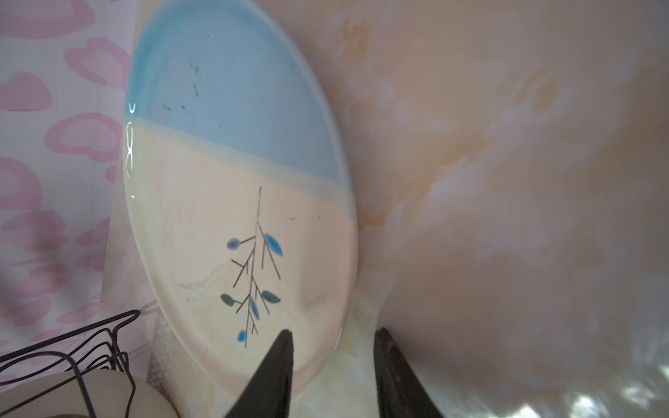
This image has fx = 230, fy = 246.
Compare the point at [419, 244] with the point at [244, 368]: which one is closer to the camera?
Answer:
Between the point at [419, 244] and the point at [244, 368], the lens is nearest to the point at [419, 244].
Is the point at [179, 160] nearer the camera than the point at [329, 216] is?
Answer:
No
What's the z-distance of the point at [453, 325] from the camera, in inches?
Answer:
Looking through the camera, the point at [453, 325] is about 3.2 in away.
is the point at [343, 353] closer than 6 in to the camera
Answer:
Yes
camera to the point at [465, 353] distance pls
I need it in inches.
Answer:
Relative to the camera, the point at [465, 353] sits at a depth of 3.2 in.
